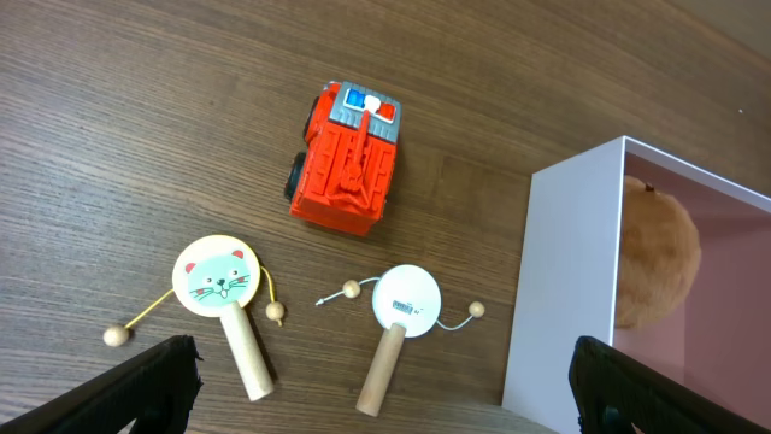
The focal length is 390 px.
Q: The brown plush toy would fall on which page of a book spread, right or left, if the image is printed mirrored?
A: left
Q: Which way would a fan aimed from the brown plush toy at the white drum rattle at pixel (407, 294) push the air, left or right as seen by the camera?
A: left
